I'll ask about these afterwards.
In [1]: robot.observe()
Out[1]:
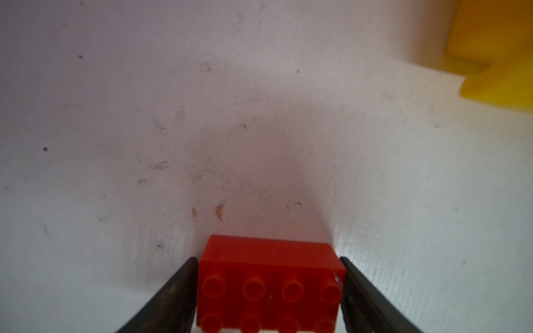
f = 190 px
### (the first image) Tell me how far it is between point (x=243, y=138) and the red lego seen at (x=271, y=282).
Roughly 6.1 centimeters in a straight line.

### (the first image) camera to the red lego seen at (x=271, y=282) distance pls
Its depth is about 8.0 centimeters.

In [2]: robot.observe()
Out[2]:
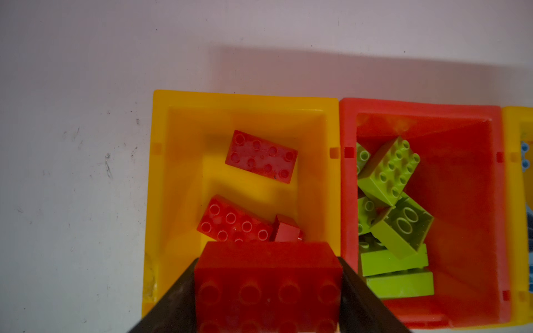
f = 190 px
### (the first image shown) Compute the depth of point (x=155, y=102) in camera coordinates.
Point (x=155, y=102) sits about 8.4 centimeters away.

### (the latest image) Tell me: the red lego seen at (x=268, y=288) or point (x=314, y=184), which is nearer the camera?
The red lego seen at (x=268, y=288) is in front.

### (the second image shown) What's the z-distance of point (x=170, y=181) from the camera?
About 12.0 centimeters from the camera.

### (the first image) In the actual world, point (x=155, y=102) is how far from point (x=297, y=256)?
Approximately 9.3 centimeters.

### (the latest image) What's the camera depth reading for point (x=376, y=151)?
It's 19.6 centimeters away.

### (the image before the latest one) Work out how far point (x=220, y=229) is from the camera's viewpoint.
Approximately 9.6 centimeters.

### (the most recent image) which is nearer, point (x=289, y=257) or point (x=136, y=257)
Point (x=289, y=257), I think.

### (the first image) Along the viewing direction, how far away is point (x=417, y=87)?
Approximately 8.7 centimeters.

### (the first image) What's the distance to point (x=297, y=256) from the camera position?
That's 8.7 centimeters.

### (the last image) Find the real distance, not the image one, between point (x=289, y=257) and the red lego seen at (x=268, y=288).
Looks like 1.3 centimeters.

